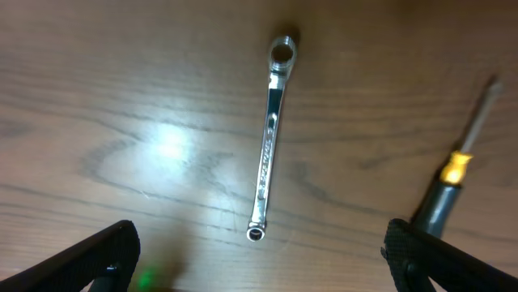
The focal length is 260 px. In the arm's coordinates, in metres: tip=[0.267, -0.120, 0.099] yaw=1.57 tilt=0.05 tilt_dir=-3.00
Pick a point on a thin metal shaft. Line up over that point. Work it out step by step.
Thin metal shaft: at (494, 89)
Where the gripper would land: (258, 136)
Error right in the picture ≈ 0.159 m
Error up in the picture ≈ 0.038 m
Picture right, in the arm's axes = (cos(yaw), sin(yaw)) = (cos(1.57), sin(1.57)) = (0.001, 1.000)
Picture up, in the arm's axes = (-sin(yaw), cos(yaw)) = (-1.000, 0.001)
Move = error right × picture right + error up × picture up = 0.159 × (0.001, 1.000) + 0.038 × (-1.000, 0.001) = (-0.038, 0.159) m
New position = tip + move = (0.267, -0.120) + (-0.038, 0.159) = (0.229, 0.039) m
Distance to move = √((-0.038)² + 0.159²) = 0.163 m
Lined up to begin with (within 0.02 m)? 0.163 ≥ 0.02, so no
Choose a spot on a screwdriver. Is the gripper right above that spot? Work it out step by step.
Screwdriver: at (432, 214)
Where the gripper would land: (258, 136)
Error right in the picture ≈ 0.136 m
Error up in the picture ≈ -0.056 m
Picture right, in the arm's axes = (cos(yaw), sin(yaw)) = (cos(1.57), sin(1.57)) = (0.001, 1.000)
Picture up, in the arm's axes = (-sin(yaw), cos(yaw)) = (-1.000, 0.001)
Move = error right × picture right + error up × picture up = 0.136 × (0.001, 1.000) + (-0.056) × (-1.000, 0.001) = (0.056, 0.136) m
New position = tip + move = (0.267, -0.120) + (0.056, 0.136) = (0.323, 0.016) m
Distance to move = √(0.056² + 0.136²) = 0.147 m
Lined up (within 0.02 m)? 0.147 ≥ 0.02, so no
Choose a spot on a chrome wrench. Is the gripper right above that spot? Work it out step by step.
Chrome wrench: at (283, 49)
Where the gripper would land: (258, 136)
Error right in the picture ≈ 0.015 m
Error up in the picture ≈ 0.062 m
Picture right, in the arm's axes = (cos(yaw), sin(yaw)) = (cos(1.57), sin(1.57)) = (0.001, 1.000)
Picture up, in the arm's axes = (-sin(yaw), cos(yaw)) = (-1.000, 0.001)
Move = error right × picture right + error up × picture up = 0.015 × (0.001, 1.000) + 0.062 × (-1.000, 0.001) = (-0.062, 0.015) m
New position = tip + move = (0.267, -0.120) + (-0.062, 0.015) = (0.205, -0.105) m
Distance to move = √((-0.062)² + 0.015²) = 0.064 m
Lined up (within 0.02 m)? 0.064 ≥ 0.02, so no
